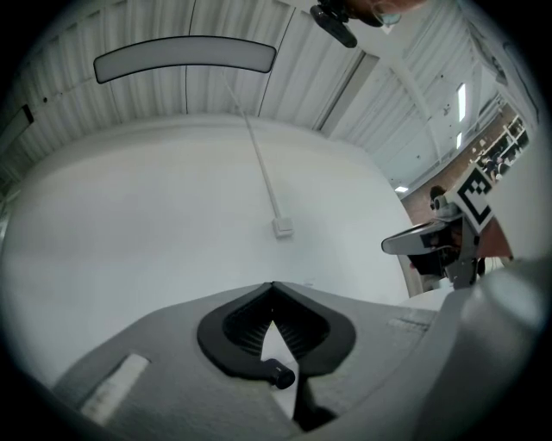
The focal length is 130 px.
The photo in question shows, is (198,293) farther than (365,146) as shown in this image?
No

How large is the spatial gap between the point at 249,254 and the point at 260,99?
1.439 metres

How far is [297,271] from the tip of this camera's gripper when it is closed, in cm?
48.8

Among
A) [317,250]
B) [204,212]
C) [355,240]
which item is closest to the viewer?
[204,212]

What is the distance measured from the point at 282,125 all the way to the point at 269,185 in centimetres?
97.6

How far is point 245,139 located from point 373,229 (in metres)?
1.226

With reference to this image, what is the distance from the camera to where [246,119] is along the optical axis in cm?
106.9

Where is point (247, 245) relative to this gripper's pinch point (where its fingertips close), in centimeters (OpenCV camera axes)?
(-13.0, 5.8, 43.4)

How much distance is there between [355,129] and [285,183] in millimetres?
1770

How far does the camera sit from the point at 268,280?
501 mm

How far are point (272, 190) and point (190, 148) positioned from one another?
2.030 feet

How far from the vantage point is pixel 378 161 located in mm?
2312

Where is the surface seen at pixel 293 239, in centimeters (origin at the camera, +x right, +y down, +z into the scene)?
(8.8, 10.2, 62.5)

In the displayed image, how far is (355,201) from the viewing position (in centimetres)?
96.7

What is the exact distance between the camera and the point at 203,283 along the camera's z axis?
0.420 m

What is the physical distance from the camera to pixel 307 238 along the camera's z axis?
65.4 centimetres

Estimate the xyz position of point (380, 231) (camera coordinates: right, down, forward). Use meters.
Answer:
(0.881, 0.103, 0.917)

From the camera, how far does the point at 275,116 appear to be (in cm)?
123.8

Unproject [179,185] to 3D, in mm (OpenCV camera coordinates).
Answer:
(-490, -172, 568)

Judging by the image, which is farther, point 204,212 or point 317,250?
point 317,250

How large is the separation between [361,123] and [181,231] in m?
2.430

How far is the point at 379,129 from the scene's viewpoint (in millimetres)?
1559

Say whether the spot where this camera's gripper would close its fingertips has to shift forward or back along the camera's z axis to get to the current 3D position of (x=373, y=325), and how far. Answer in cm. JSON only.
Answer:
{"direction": "back", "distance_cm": 6.8}

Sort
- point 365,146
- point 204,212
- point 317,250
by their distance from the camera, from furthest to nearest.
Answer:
1. point 365,146
2. point 317,250
3. point 204,212

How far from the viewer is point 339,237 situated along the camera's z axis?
72.8 cm

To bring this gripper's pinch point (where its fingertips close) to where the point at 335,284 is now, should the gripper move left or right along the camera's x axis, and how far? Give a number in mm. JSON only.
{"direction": "right", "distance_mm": 294}

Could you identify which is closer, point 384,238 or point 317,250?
point 317,250
